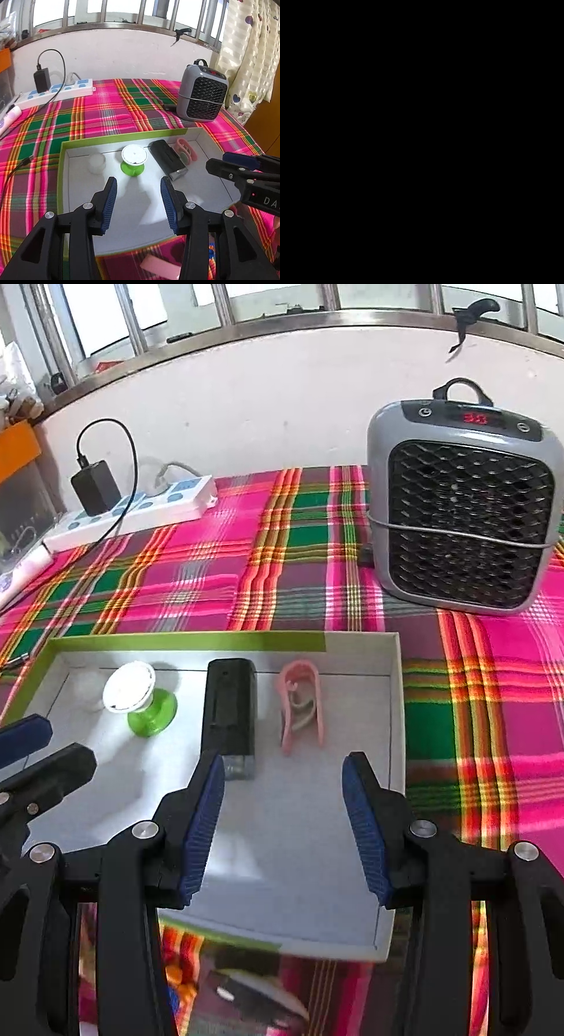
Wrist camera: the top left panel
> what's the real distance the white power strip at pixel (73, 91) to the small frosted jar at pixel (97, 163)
around 245 mm
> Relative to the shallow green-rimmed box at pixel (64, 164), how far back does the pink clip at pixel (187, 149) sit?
around 52 mm
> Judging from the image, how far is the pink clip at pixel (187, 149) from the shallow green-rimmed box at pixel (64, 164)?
around 190 mm
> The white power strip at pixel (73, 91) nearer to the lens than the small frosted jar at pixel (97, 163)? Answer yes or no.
no
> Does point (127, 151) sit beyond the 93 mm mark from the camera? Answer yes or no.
yes
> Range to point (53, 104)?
around 289 mm
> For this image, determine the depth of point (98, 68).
around 435 mm
